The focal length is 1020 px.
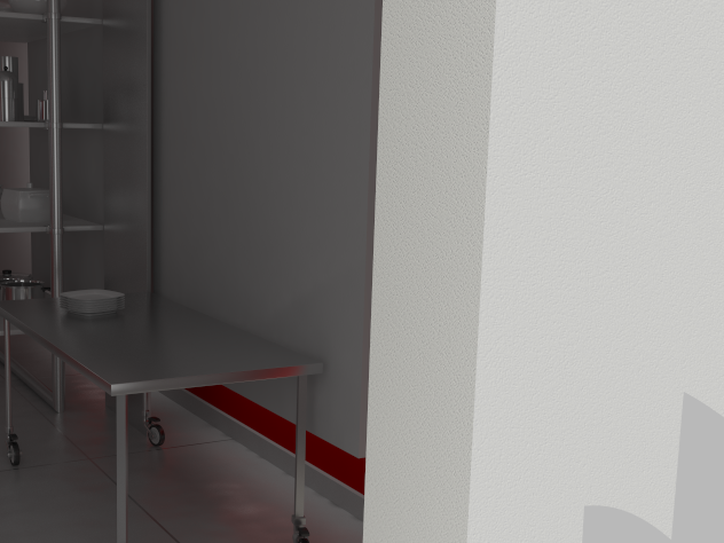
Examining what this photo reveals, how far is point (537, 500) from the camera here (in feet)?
5.57

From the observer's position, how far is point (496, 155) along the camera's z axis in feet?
5.09

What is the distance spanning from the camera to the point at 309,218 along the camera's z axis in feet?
11.2

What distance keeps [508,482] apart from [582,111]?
604 millimetres

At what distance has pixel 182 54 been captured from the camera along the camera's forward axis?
4256 mm

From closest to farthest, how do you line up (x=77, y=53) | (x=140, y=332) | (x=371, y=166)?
(x=371, y=166)
(x=140, y=332)
(x=77, y=53)

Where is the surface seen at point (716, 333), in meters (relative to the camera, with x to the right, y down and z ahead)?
(0.64, 0.11, 1.88)

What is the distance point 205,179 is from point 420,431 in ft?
8.50

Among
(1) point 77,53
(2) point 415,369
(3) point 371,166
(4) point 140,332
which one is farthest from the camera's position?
(1) point 77,53

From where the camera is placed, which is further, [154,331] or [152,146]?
[152,146]

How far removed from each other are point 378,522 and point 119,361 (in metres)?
1.58

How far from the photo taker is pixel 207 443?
4591 mm

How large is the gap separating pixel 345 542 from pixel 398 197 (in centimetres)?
210

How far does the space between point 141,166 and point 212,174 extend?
0.62m

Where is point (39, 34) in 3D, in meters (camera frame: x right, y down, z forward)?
(-1.80, -1.33, 5.62)

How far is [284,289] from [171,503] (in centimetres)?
98

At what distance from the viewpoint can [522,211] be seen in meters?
1.60

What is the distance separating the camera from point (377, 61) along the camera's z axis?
3061mm

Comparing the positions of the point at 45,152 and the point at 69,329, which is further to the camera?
the point at 45,152

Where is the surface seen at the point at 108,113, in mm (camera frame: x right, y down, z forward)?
(-1233, -766, 4887)

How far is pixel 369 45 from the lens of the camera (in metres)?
3.07

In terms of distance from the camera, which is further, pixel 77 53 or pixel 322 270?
pixel 77 53

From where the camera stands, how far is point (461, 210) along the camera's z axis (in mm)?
1603
